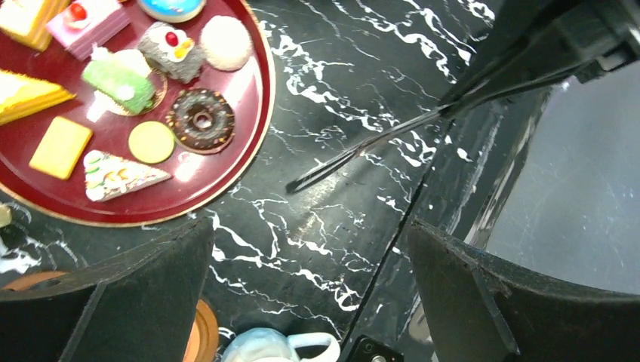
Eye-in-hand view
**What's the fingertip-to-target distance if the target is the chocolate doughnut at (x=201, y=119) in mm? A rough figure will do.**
237 mm

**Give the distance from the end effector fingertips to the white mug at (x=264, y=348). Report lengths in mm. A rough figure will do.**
218 mm

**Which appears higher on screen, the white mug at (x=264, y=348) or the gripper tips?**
the gripper tips

